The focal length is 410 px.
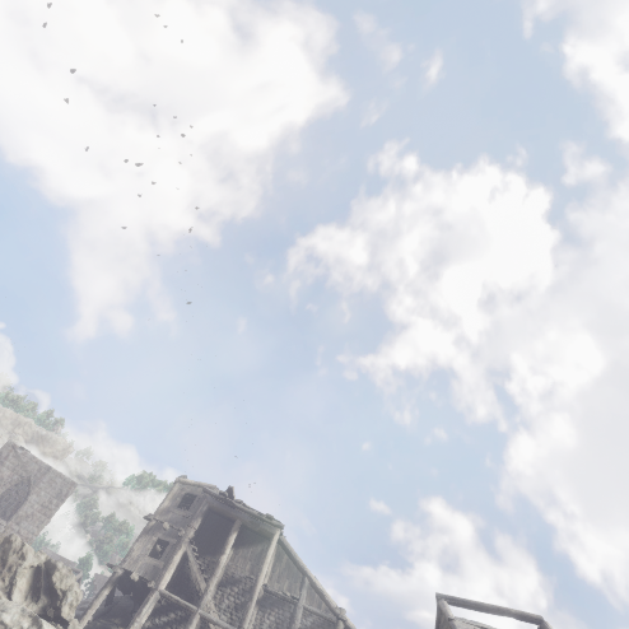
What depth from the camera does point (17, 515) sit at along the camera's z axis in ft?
87.7

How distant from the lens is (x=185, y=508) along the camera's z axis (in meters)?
26.7

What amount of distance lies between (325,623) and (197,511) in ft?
30.9

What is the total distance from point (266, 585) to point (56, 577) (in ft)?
36.8

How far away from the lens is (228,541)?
21.9 m

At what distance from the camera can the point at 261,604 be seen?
21.9 metres

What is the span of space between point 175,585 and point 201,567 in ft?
5.34

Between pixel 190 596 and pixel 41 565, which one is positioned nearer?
pixel 41 565

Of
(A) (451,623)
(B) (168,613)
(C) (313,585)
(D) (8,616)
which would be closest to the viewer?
(D) (8,616)

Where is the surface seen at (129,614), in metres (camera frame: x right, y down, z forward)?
(-9.88, 16.04, 20.42)

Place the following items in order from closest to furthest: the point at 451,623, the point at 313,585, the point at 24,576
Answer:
the point at 24,576 < the point at 451,623 < the point at 313,585

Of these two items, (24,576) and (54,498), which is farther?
(54,498)

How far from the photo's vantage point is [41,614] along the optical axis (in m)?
15.1

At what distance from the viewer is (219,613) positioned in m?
19.3

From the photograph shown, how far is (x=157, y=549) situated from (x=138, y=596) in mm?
3034

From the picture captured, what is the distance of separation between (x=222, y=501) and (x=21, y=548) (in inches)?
398

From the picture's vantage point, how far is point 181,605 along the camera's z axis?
19.2m

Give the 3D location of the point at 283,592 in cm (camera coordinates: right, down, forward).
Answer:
(-182, 1579, 2205)

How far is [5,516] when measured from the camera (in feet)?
100.0

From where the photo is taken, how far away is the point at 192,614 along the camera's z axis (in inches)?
751

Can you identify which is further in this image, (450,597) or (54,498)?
(54,498)

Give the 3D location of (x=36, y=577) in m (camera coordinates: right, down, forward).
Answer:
(-11.51, 10.95, 15.79)

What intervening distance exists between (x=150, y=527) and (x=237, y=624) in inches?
274
